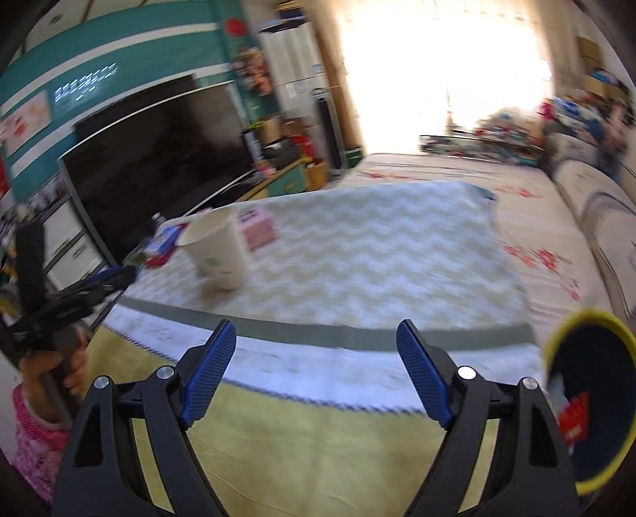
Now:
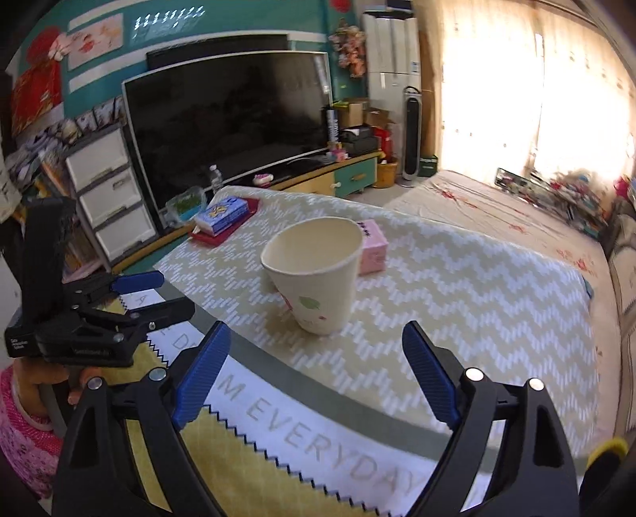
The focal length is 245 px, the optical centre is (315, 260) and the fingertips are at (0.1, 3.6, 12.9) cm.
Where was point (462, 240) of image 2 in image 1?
[334, 196]
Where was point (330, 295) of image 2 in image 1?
[223, 252]
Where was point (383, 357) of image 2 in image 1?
[277, 288]
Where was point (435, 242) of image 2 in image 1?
[313, 205]
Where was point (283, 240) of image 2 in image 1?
[190, 230]
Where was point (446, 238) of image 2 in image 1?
[320, 199]
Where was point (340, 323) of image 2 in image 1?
[244, 276]
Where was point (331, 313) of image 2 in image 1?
[232, 268]
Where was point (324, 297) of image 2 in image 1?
[218, 253]
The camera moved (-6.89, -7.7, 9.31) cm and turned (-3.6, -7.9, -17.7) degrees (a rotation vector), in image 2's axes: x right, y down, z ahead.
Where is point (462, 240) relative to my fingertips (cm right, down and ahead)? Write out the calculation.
In image 1: (334, 196)
Lens distortion: too large to triangulate
Depth ≈ 27.1 cm
Right of the camera ≈ 18.7 cm
Down from the camera ≈ -2.5 cm
Offset = (right, down, depth) - fingertips = (18.7, -2.5, 27.1) - (0.1, 3.6, 12.9) = (18.6, -6.1, 14.2) cm
Between the fingers? no
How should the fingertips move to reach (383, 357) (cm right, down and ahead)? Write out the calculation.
In image 1: (277, 288)
Lens distortion: too large to triangulate
Depth ≈ 19.1 cm
Right of the camera ≈ 5.8 cm
Down from the camera ≈ 8.2 cm
Offset = (right, down, depth) - fingertips = (5.8, 8.2, 19.1) - (0.1, 3.6, 12.9) = (5.7, 4.6, 6.2) cm
Between the fingers? no
